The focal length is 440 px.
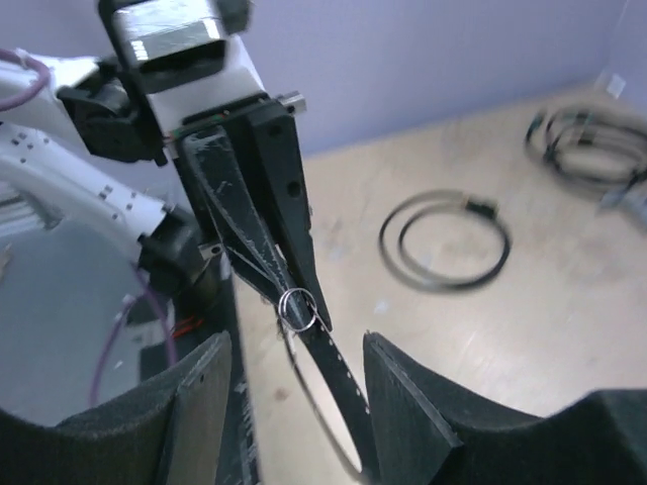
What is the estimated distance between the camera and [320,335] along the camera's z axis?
235mm

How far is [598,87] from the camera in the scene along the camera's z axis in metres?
0.814

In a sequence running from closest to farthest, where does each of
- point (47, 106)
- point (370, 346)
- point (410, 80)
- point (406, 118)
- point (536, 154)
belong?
point (370, 346) < point (47, 106) < point (536, 154) < point (410, 80) < point (406, 118)

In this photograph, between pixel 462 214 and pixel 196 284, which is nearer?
pixel 196 284

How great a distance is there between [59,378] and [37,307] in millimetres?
141

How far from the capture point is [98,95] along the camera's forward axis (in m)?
0.312

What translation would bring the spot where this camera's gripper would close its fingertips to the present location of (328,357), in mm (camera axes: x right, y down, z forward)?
(11, 32, 82)

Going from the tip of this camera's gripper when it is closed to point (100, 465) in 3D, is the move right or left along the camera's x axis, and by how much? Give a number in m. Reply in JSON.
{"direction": "left", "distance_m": 0.017}

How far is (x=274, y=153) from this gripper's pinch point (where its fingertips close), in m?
0.111

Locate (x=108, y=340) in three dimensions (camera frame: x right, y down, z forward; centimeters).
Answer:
(-28.3, 12.8, 56.1)

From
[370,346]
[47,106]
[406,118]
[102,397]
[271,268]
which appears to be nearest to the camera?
[370,346]

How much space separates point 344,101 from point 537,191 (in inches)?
13.28

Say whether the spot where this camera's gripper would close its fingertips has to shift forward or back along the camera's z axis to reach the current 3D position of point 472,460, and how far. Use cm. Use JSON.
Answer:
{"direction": "back", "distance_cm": 9.6}

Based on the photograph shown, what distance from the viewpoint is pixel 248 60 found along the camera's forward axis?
9.10 inches

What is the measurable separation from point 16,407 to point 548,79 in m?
0.987

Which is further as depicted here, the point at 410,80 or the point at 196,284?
the point at 410,80

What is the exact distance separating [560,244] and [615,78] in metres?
0.440

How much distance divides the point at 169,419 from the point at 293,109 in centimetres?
19.5

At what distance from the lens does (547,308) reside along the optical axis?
0.524 meters

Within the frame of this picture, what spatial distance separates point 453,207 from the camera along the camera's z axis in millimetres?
651

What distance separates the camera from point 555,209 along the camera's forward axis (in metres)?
0.625

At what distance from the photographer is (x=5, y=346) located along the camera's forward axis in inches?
22.71

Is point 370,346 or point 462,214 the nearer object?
point 370,346

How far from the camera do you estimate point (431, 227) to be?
2.069ft

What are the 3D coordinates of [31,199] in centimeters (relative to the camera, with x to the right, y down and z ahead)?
(-48.5, -7.2, 70.4)

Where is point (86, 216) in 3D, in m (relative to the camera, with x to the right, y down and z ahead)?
(-0.262, -0.029, 0.472)

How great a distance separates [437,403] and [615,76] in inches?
37.62
